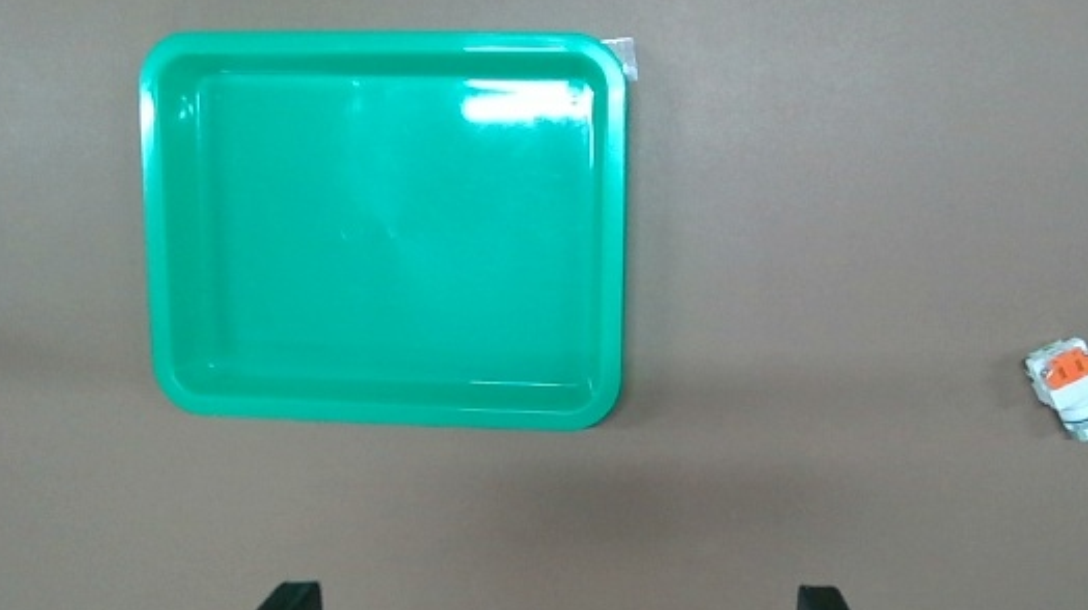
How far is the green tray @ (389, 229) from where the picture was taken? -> 22.4 in
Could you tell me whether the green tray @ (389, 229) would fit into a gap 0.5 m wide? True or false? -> true
